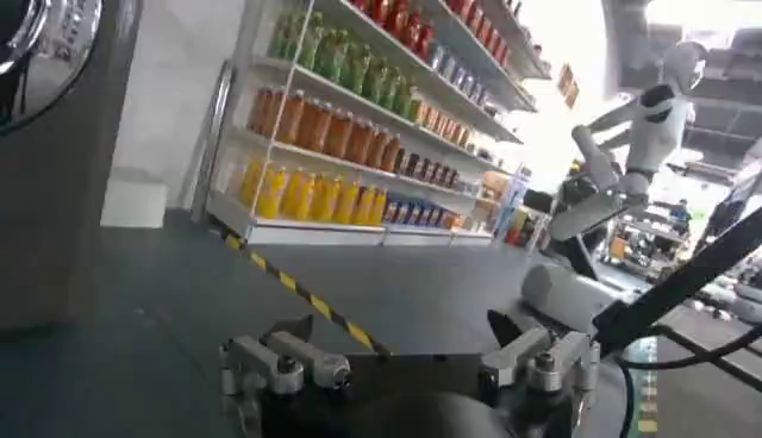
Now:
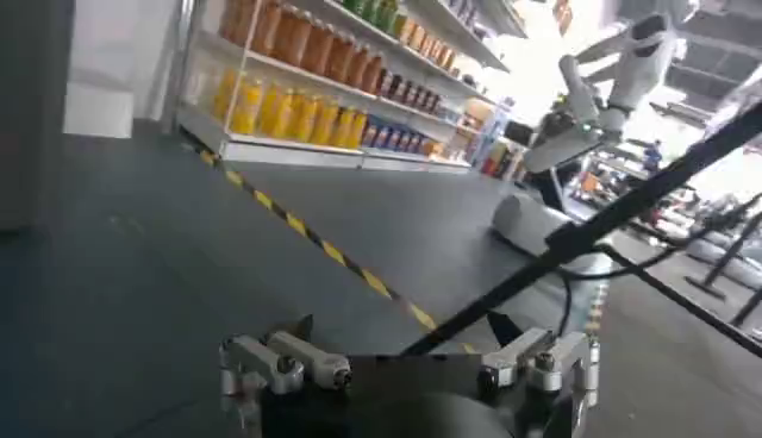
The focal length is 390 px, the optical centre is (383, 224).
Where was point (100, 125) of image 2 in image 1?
[135, 216]
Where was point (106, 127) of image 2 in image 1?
[140, 218]
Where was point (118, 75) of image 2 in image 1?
[155, 170]
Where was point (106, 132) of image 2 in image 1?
[140, 223]
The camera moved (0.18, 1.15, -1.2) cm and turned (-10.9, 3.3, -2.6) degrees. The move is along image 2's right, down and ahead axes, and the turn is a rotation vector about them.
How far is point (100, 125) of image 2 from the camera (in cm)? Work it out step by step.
Match in image 1: (135, 216)
Lens distortion: small
Without the rotation = (135, 216) rotated by (10.9, -3.3, 2.6) degrees = (98, 126)
Shift in x = 98 − 100 = -2 px, too small to triangulate
Estimated depth ≈ 134.3 cm
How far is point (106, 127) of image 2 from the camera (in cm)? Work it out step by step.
Match in image 1: (140, 218)
Lens distortion: small
Without the rotation = (140, 218) rotated by (10.9, -3.3, 2.6) degrees = (103, 128)
Shift in x = 103 − 106 = -3 px, too small to triangulate
Estimated depth ≈ 136.2 cm
